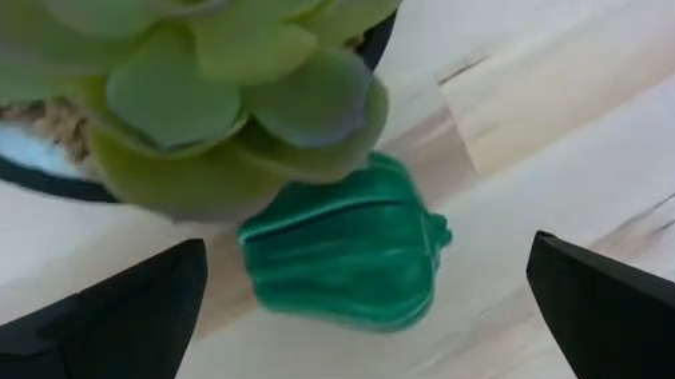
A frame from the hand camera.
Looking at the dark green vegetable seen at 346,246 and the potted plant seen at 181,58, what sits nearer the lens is the potted plant.
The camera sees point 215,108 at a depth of 2.4 in.
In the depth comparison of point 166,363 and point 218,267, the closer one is point 166,363.
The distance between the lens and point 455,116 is 6.0 in.
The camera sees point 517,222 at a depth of 6.4 in.
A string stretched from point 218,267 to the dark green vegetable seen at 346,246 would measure 2.0 in.
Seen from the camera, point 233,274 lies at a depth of 5.5 in.
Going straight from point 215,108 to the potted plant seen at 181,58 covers 0.3 in.
